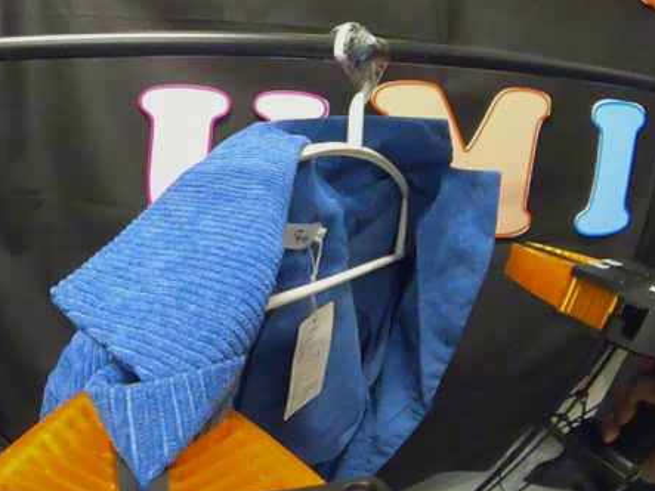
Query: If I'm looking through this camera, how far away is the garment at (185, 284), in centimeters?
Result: 12.9 centimeters
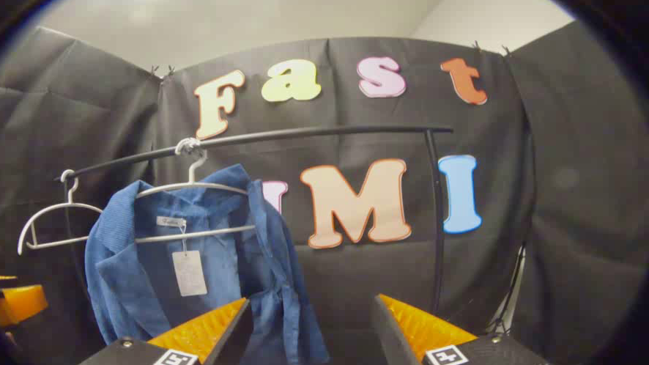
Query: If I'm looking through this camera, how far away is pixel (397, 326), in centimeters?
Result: 9.3 centimeters
